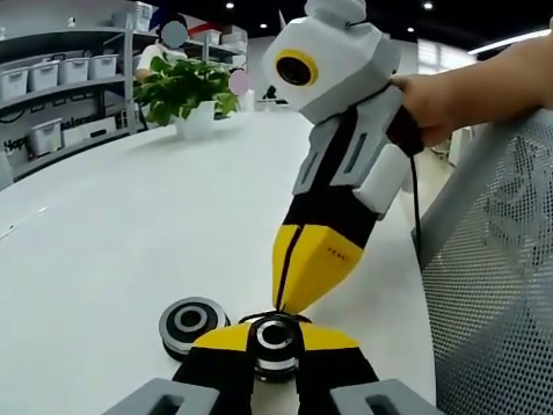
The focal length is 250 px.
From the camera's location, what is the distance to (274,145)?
637mm

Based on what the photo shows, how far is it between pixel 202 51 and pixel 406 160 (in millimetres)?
4114

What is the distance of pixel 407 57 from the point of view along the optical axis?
4396 mm

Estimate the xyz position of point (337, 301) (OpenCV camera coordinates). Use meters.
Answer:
(0.044, 0.068, 0.163)

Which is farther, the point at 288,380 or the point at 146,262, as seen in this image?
the point at 146,262

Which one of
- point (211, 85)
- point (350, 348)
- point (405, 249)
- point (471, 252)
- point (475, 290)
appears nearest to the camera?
point (350, 348)

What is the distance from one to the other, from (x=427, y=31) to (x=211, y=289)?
635.2cm

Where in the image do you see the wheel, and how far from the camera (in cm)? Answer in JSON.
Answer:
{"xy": [277, 348], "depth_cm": 11.2}

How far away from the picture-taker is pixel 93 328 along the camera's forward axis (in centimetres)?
12.5

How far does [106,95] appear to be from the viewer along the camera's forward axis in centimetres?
209.4

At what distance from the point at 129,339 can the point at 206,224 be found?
0.158 meters

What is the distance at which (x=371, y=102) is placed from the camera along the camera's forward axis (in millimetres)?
125

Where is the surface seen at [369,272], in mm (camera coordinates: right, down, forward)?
(78, 55, 191)

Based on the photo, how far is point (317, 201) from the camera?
137 millimetres

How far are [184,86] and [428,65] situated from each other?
19.987 feet

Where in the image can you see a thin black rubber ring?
(288, 314)

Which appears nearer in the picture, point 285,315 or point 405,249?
point 285,315

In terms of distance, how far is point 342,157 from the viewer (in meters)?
0.145

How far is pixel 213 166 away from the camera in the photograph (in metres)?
0.475
